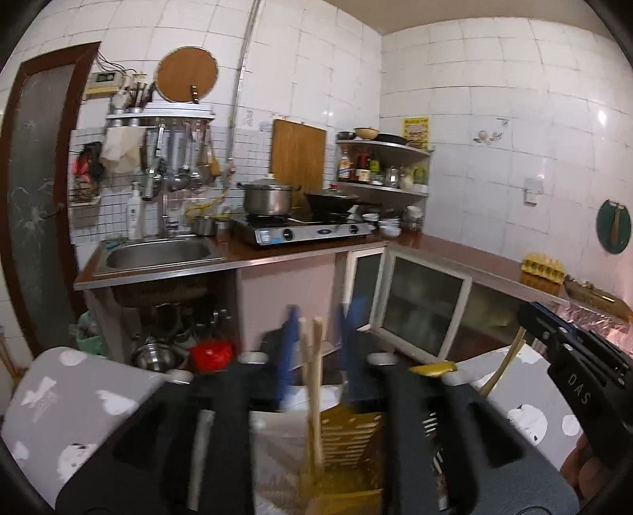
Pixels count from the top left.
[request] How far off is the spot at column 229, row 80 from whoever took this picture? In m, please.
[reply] 1.107 m
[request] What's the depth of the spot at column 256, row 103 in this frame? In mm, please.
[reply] 1262 mm
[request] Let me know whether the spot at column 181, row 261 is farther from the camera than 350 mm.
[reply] Yep
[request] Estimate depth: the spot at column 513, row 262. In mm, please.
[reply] 1191 mm
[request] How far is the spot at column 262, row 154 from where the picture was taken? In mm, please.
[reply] 1393 mm
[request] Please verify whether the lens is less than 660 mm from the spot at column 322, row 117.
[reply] Nope
